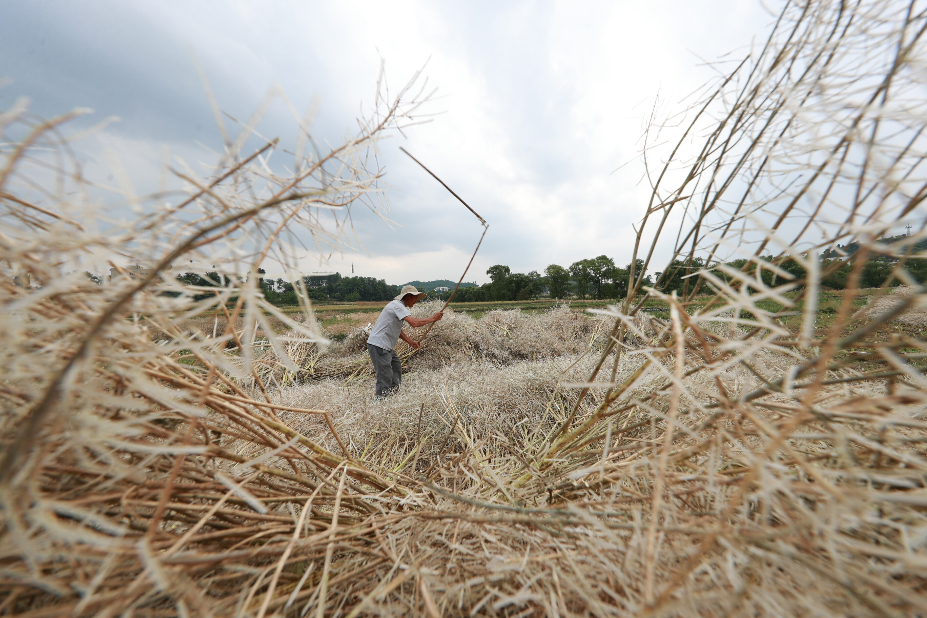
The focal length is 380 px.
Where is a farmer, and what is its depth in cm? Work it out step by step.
Position in the image: (392, 337)
Opposite edges: (376, 396), (412, 285)
Span in the image = sqrt((412 - 376)^2 + (396 - 285)^2) = 117 px
Actual span: about 128.0 cm
Depth = focal length * actual span / span in the image = 380 * 128.0 / 117 = 415.7 cm
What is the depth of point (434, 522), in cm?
219.0
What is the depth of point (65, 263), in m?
2.008
